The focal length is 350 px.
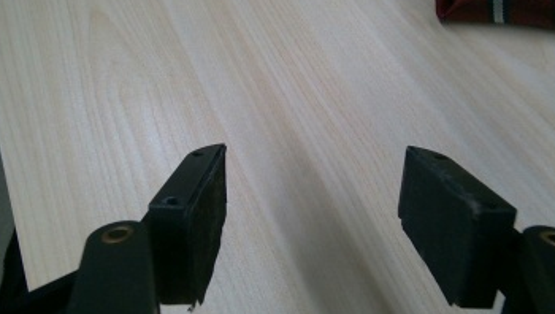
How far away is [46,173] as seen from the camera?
0.166m

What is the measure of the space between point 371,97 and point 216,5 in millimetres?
92

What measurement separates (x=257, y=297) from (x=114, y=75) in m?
0.127

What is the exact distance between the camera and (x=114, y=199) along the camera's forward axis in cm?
15.7

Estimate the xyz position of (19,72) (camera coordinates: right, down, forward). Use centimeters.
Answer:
(-14.0, -4.6, 18.5)

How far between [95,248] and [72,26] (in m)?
0.172

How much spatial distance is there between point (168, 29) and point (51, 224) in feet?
0.357

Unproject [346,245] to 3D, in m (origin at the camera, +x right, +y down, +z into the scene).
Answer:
(0.027, 0.034, 0.136)

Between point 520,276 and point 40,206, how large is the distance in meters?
0.184

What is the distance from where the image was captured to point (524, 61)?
0.142 meters

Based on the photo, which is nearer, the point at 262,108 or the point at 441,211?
the point at 441,211

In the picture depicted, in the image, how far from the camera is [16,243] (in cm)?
23.8

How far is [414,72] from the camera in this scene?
14.9 centimetres

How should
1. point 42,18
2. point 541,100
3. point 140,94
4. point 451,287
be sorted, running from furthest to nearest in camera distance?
1. point 42,18
2. point 140,94
3. point 541,100
4. point 451,287

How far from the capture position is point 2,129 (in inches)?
6.97

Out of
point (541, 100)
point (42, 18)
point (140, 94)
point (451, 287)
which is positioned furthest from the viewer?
point (42, 18)

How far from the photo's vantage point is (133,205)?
15.4cm

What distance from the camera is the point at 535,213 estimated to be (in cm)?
12.8

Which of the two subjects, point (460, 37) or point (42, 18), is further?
point (42, 18)

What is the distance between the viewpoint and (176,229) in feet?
0.221

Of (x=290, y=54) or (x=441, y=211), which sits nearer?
(x=441, y=211)

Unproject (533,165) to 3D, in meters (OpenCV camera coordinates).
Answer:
(0.099, 0.003, 0.132)

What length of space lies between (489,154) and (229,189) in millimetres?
107
